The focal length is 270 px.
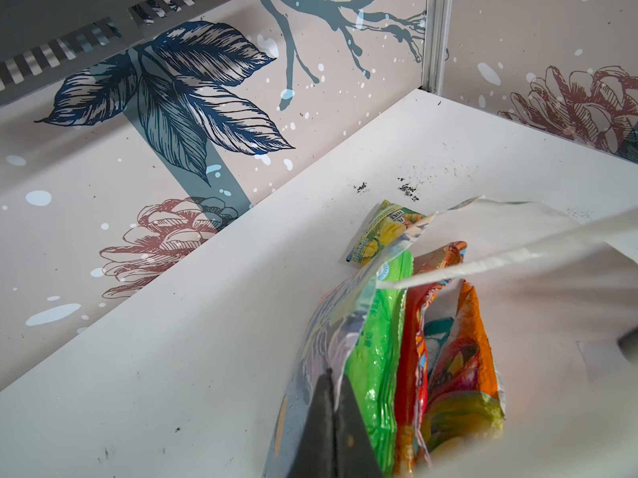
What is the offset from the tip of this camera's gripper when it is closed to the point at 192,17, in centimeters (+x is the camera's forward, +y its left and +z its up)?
(15.9, 12.4, 24.4)

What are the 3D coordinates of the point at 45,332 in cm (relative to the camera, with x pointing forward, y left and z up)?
(47.8, 45.9, -14.6)

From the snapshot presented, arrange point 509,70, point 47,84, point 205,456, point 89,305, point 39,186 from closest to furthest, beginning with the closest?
point 47,84
point 205,456
point 39,186
point 89,305
point 509,70

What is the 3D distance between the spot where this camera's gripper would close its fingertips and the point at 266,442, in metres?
0.311

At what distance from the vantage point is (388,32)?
575 millimetres

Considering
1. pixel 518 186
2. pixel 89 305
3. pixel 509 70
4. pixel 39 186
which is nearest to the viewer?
pixel 39 186

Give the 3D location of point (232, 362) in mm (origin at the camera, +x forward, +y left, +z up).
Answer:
(403, 125, -169)

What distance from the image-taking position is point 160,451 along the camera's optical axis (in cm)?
36.1

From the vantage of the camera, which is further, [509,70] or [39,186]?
[509,70]

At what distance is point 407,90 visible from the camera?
2.295 ft

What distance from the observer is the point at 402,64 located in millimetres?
648

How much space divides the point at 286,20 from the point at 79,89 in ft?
1.038

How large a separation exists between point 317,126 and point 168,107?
0.292 m

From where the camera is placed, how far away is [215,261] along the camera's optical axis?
0.518m

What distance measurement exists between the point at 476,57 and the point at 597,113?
264 millimetres

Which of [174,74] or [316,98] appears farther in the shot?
[316,98]

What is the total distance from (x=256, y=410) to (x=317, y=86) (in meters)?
0.544

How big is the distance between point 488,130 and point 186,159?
0.599 metres

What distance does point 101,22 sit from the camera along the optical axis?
9.01 inches

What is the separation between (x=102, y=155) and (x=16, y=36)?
0.751ft

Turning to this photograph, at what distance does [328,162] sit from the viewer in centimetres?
60.7

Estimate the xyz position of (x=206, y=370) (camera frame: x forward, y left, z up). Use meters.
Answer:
(0.406, 0.163, -0.180)

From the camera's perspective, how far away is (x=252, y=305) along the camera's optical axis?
0.448 meters

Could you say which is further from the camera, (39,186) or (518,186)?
(518,186)

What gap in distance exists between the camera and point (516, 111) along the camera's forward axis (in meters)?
0.595

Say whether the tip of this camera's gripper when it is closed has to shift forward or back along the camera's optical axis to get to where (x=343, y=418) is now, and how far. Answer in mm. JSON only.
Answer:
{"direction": "back", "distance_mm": 23}

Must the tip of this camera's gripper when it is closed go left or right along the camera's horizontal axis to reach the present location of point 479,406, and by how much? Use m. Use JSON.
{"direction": "right", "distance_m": 0.090}
